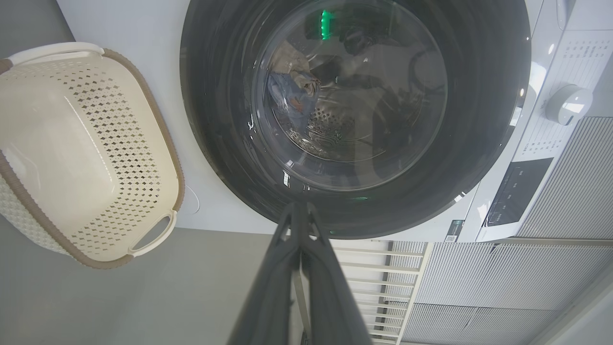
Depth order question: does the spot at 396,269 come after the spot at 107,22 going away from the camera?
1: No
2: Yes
2

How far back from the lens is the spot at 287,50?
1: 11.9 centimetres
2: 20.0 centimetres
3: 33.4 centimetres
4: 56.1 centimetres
3

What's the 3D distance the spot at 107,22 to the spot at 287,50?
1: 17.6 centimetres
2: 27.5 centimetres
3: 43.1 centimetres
2

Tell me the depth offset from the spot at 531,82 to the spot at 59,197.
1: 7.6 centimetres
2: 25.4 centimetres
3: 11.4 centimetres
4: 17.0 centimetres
1

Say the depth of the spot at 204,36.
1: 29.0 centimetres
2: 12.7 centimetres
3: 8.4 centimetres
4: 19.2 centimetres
1

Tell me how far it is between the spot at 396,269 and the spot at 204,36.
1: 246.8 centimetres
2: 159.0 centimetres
2

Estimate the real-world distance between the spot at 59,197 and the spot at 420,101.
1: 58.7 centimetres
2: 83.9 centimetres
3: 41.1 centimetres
1

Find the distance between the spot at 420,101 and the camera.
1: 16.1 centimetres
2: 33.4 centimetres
2

